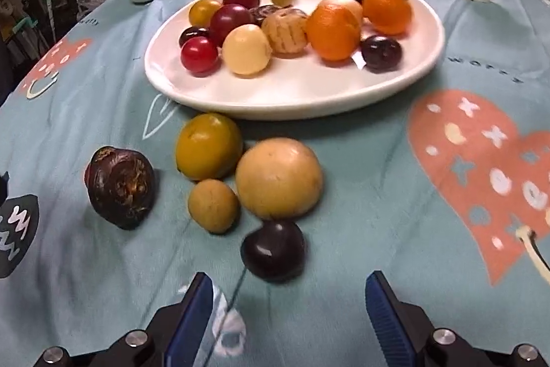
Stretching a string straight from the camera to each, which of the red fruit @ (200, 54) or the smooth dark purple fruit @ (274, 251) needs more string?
the red fruit

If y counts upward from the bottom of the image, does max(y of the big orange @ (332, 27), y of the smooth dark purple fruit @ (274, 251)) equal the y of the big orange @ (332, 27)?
yes

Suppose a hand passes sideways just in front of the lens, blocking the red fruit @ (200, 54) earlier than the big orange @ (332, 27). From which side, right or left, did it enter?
left

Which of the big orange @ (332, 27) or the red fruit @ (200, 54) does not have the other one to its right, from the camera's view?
the big orange

